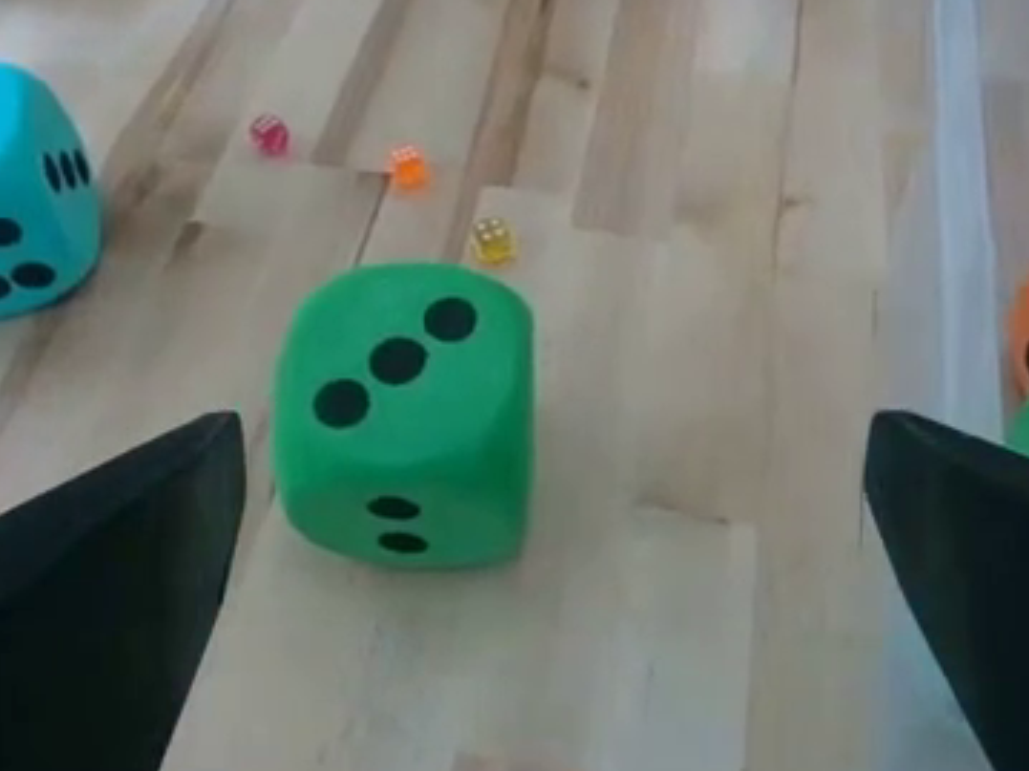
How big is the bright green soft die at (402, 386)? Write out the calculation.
Physical span ≈ 10.1 cm
Opposite edges: (402, 265), (402, 566)
Span in the image = 566 - 265 = 301 px
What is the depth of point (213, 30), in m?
0.52
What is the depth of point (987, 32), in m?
0.30
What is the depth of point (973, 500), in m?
0.09
